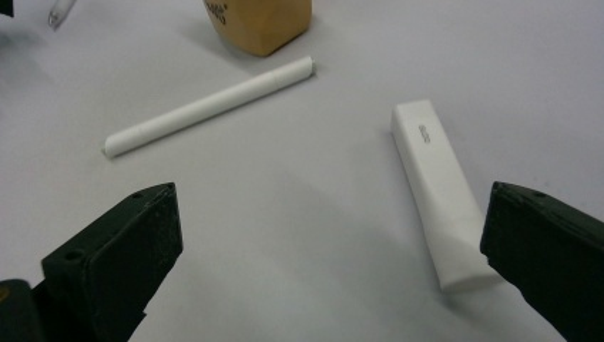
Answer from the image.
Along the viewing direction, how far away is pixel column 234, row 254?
About 0.150 m

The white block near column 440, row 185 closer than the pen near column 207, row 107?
Yes

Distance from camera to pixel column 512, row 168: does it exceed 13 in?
No

